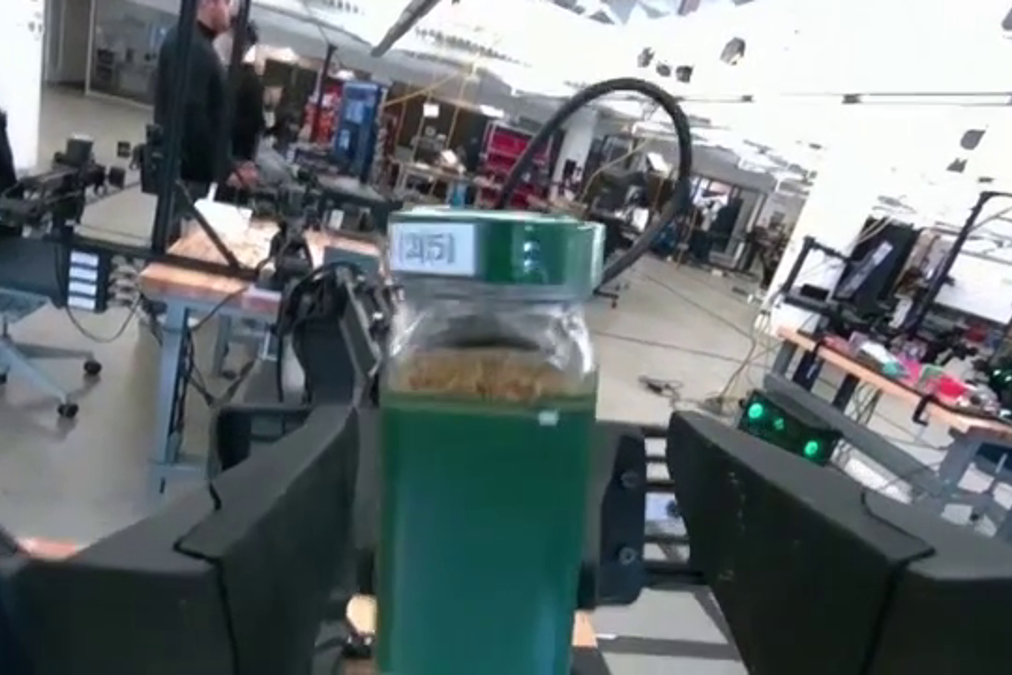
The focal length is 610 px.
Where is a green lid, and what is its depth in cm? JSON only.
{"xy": [491, 246], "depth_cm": 10.3}
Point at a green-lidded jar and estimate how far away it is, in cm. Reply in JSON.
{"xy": [491, 375], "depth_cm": 10.4}
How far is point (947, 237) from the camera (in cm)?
381.6
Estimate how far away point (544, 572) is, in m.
0.110
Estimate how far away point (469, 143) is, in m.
5.184
